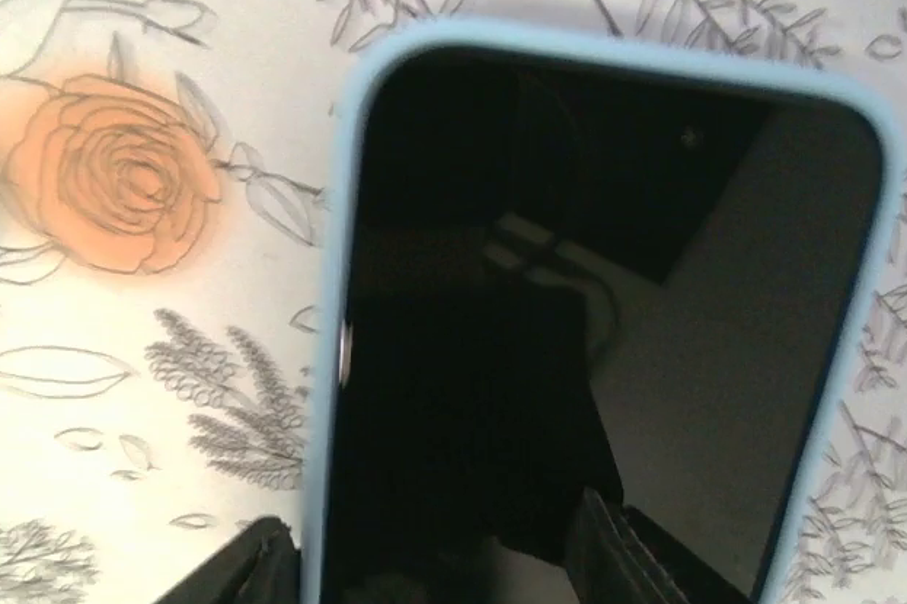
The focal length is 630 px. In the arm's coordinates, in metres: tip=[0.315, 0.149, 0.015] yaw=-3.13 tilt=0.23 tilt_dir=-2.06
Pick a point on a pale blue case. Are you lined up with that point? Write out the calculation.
Pale blue case: at (504, 37)
Where the gripper would land: (449, 526)
Offset right in the picture ≈ 0.009 m
Offset up in the picture ≈ 0.074 m
Picture right, in the arm's axes = (cos(yaw), sin(yaw)) = (cos(-3.13), sin(-3.13)) = (-1.000, -0.012)
Picture up, in the arm's axes = (-sin(yaw), cos(yaw)) = (0.012, -1.000)
Move = offset right * picture right + offset up * picture up = 0.009 * (-1.000, -0.012) + 0.074 * (0.012, -1.000) = (-0.008, -0.074) m
Target = tip + move = (0.315, 0.149) + (-0.008, -0.074) = (0.307, 0.075) m
Distance to move = sqrt((-0.008)^2 + (-0.074)^2) = 0.074 m
Lined up (within 0.02 m)? 0.074 >= 0.02, so no
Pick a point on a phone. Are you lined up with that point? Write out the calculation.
Phone: at (616, 201)
Where the gripper would land: (449, 526)
Offset right in the picture ≈ 0.025 m
Offset up in the picture ≈ 0.052 m
Picture right, in the arm's axes = (cos(yaw), sin(yaw)) = (cos(-3.13), sin(-3.13)) = (-1.000, -0.012)
Picture up, in the arm's axes = (-sin(yaw), cos(yaw)) = (0.012, -1.000)
Move = offset right * picture right + offset up * picture up = 0.025 * (-1.000, -0.012) + 0.052 * (0.012, -1.000) = (-0.024, -0.052) m
Target = tip + move = (0.315, 0.149) + (-0.024, -0.052) = (0.291, 0.097) m
Distance to move = sqrt((-0.024)^2 + (-0.052)^2) = 0.057 m
Lined up (within 0.02 m)? 0.057 >= 0.02, so no
